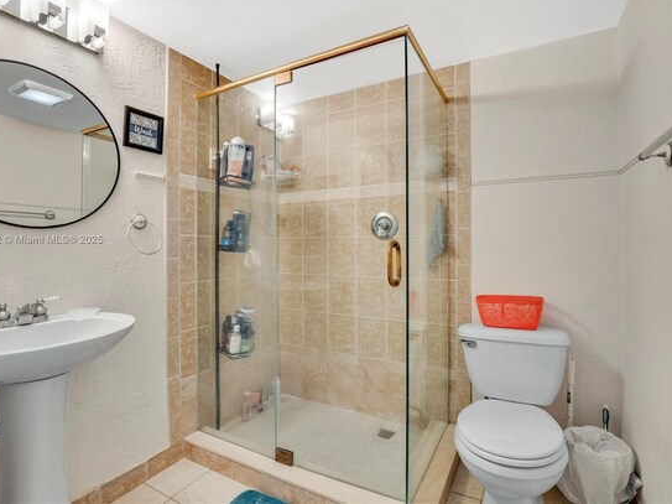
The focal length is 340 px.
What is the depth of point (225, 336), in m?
2.029
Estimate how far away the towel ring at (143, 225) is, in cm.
170.7
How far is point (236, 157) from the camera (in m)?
2.000
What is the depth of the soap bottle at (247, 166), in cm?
200.6
